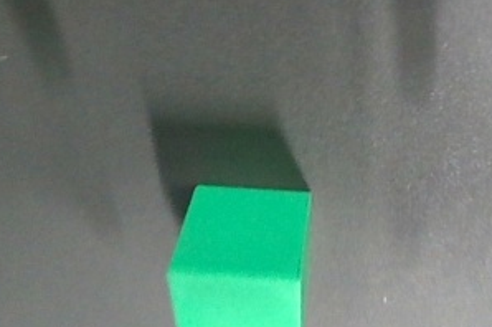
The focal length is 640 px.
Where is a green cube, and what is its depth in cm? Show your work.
Pixel: (238, 266)
Edges: (169, 268), (306, 276)
Size in the image = sqrt((306 - 169)^2 + (276 - 268)^2) = 137 px
Real size ≈ 3.5 cm
Distance = focal length * real size / size in the image = 640 * 3.5 / 137 = 16.4 cm
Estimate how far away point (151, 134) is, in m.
0.180
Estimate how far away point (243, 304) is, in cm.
16.7
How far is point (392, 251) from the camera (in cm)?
20.0
